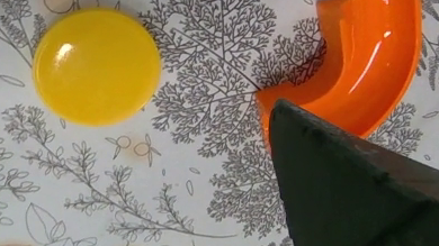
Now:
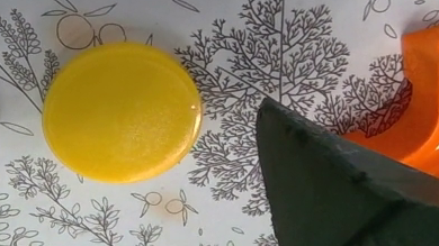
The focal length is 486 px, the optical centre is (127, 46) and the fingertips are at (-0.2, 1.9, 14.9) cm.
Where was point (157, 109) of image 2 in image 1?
[125, 64]
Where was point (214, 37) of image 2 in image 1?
[168, 3]
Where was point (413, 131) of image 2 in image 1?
[328, 81]
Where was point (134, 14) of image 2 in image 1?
out of view
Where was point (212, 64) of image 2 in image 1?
[167, 25]
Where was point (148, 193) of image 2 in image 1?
[119, 137]
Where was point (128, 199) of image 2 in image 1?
[103, 142]
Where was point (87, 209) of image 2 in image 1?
[69, 152]
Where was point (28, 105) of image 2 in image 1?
[21, 60]
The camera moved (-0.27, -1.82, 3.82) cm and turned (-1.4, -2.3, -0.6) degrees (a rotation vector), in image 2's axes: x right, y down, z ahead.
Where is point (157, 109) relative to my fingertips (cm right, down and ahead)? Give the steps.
In image 1: (125, 64)
Lens distortion: small
Without the rotation = (125, 64) rotated by (1.4, 2.3, 0.6) degrees = (144, 52)
Disparity in y = 52 − 109 = -57 px
Pixels from centre = 52 − 46 = 6 px
Depth = (focal length × move down − pixels from centre × move ahead) / disparity = (486 × (-1.82) − 6 × 3.82) / (-57) = (-884.52 − 22.92) / (-57) = -907.44 / (-57) = 15.9 cm
Right of the camera = (x − centre x) × depth / focal length = (157 − 127) × 15.9 / 486 = 1.0 cm
Down from the camera = (y − centre y) × depth / focal length = (109 − 46) × 15.9 / 486 = 2.1 cm
From the fingertips = (right, down, depth) − fingertips = (1.0, 2.1, 15.9) − (-0.2, 1.9, 14.9) = (1.2, 0.2, 1.0) cm
Is that point where the fingertips would close? yes
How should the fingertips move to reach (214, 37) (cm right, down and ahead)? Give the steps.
In image 1: (168, 3)
Lens distortion: small
Without the rotation = (168, 3) rotated by (1.4, 2.3, 0.6) degrees = (188, -9)
Disparity in y = -9 − 37 = -46 px
Pixels from centre = -9 − 46 = -55 px
Depth = (focal length × move down − pixels from centre × move ahead) / disparity = (486 × (-1.82) − (-55) × 3.82) / (-46) = (-884.52 − (-210.1)) / (-46) = -674.42 / (-46) = 14.7 cm
Right of the camera = (x − centre x) × depth / focal length = (214 − 127) × 14.7 / 486 = 2.6 cm
Down from the camera = (y − centre y) × depth / focal length = (37 − 46) × 14.7 / 486 = -0.3 cm
From the fingertips = (right, down, depth) − fingertips = (2.6, -0.3, 14.7) − (-0.2, 1.9, 14.9) = (2.8, -2.2, -0.2) cm
Is that point where the fingertips would close? no
